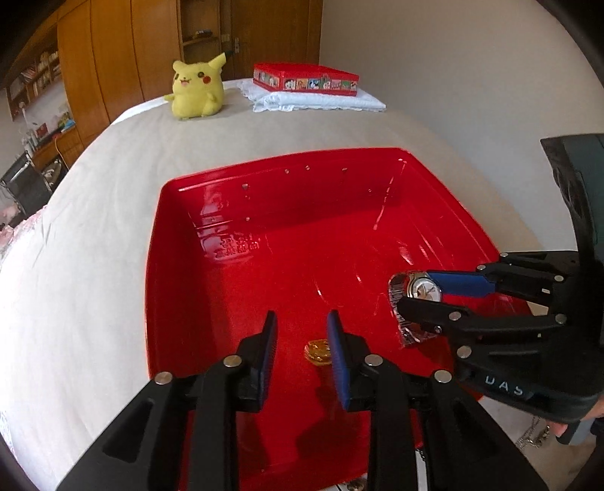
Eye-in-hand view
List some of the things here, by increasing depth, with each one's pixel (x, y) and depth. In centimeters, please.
1. red plastic box: [301, 237], 22.3 cm
2. yellow Pikachu plush toy: [198, 89], 35.8 cm
3. red plastic box: [287, 77], 42.7 cm
4. white folded cloth: [263, 99], 44.6 cm
5. red box lid: [293, 70], 49.5 cm

